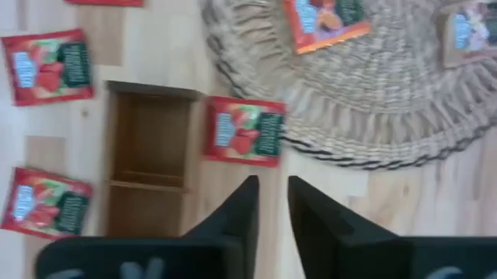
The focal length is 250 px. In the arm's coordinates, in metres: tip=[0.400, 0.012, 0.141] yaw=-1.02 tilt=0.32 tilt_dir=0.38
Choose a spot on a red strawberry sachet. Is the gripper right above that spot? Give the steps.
Red strawberry sachet: at (244, 120)
Going straight down, the gripper lands at: (252, 152)
Gap right in the picture: about -0.008 m
Gap up in the picture: about 0.032 m
Picture right, in the arm's axes = (cos(yaw), sin(yaw)) = (cos(-1.02), sin(-1.02)) = (0.523, -0.852)
Picture up, in the arm's axes = (-sin(yaw), cos(yaw)) = (0.852, 0.523)
Move = gap right * picture right + gap up * picture up = -0.008 * (0.523, -0.852) + 0.032 * (0.852, 0.523) = (0.023, 0.024) m
Goal = tip + move = (0.400, 0.012) + (0.023, 0.024) = (0.423, 0.036) m
Length of the move = sqrt(0.023^2 + 0.024^2) = 0.033 m
Lined up (within 0.02 m)? 0.033 >= 0.02, so no
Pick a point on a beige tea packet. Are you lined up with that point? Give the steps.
Beige tea packet: at (467, 16)
Going straight down, the gripper lands at: (252, 152)
Gap right in the picture: about 0.217 m
Gap up in the picture: about 0.137 m
Picture right, in the arm's axes = (cos(yaw), sin(yaw)) = (cos(-1.02), sin(-1.02)) = (0.523, -0.852)
Picture up, in the arm's axes = (-sin(yaw), cos(yaw)) = (0.852, 0.523)
Move = gap right * picture right + gap up * picture up = 0.217 * (0.523, -0.852) + 0.137 * (0.852, 0.523) = (0.230, -0.113) m
Goal = tip + move = (0.400, 0.012) + (0.230, -0.113) = (0.630, -0.101) m
Length of the move = sqrt(0.230^2 + (-0.113)^2) = 0.256 m
Lined up (within 0.02 m)? 0.256 >= 0.02, so no
